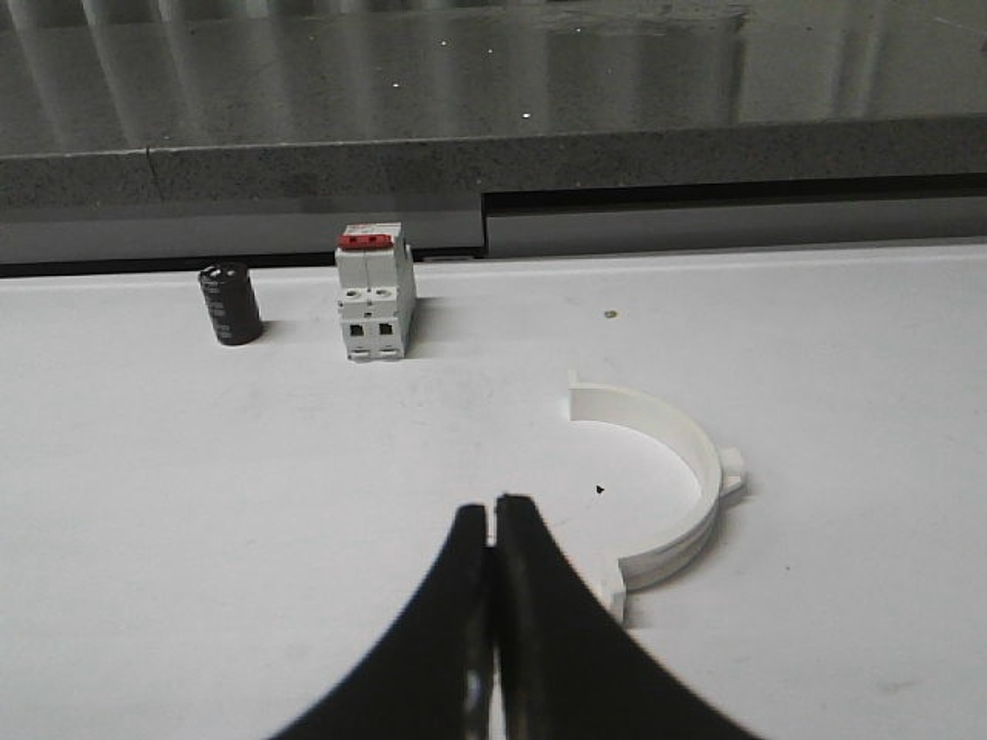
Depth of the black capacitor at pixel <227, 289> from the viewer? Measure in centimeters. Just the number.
46.8
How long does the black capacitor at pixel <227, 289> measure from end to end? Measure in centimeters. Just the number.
5.1
